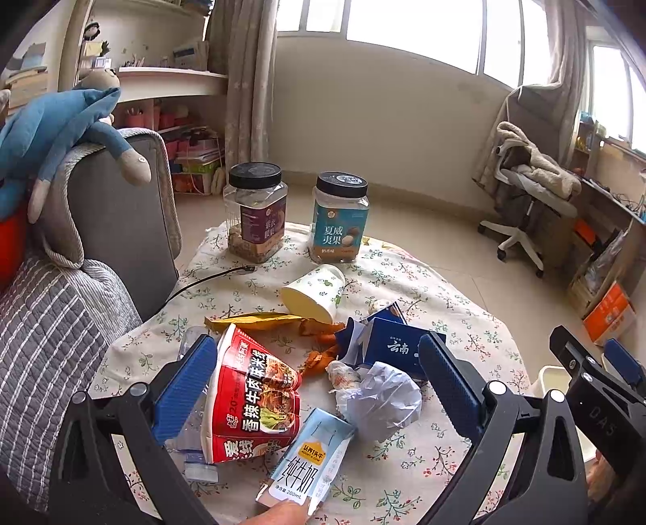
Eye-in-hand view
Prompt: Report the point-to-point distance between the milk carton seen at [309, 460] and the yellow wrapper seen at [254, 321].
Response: roughly 6.8 in

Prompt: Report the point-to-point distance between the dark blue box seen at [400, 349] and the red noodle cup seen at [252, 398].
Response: roughly 6.9 in

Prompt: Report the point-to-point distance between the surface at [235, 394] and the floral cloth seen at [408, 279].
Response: roughly 15.5 in

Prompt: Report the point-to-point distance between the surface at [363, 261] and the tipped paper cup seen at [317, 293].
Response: roughly 7.6 in

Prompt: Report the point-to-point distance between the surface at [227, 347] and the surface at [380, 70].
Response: roughly 64.2 in

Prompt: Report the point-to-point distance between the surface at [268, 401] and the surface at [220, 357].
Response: roughly 2.3 in

